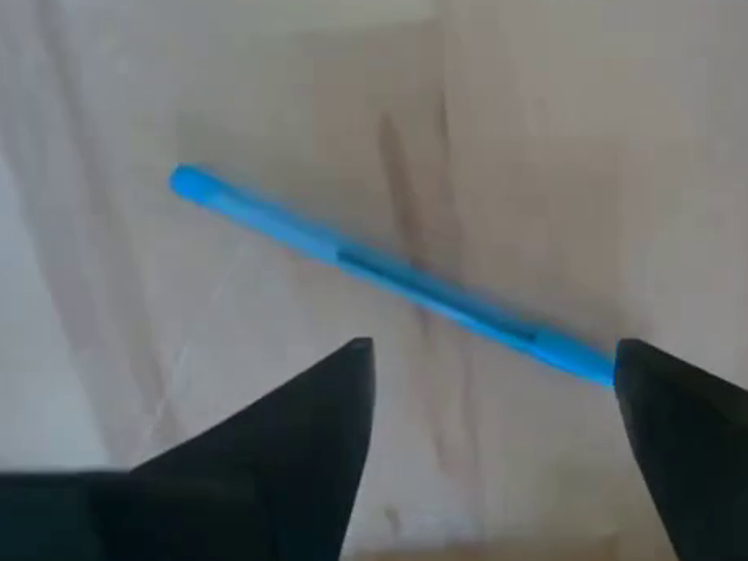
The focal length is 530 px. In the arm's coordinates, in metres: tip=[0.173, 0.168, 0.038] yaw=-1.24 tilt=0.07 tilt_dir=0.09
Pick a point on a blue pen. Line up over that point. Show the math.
Blue pen: at (396, 278)
Spot straight below the gripper: (477, 285)
Gap right in the image ~ -0.024 m
Gap up in the image ~ 0.003 m
Image right, in the arm's axes = (cos(yaw), sin(yaw)) = (cos(-1.24), sin(-1.24)) = (0.325, -0.946)
Image up, in the arm's axes = (-sin(yaw), cos(yaw)) = (0.946, 0.325)
Move = gap right * image right + gap up * image up = -0.024 * (0.325, -0.946) + 0.003 * (0.946, 0.325) = (-0.005, 0.024) m
New position = tip + move = (0.173, 0.168) + (-0.005, 0.024) = (0.168, 0.192) m
Distance to move = sqrt((-0.005)**2 + 0.024**2) = 0.025 m
Lined up before moving (within 0.02 m)? 0.025 >= 0.02, so no
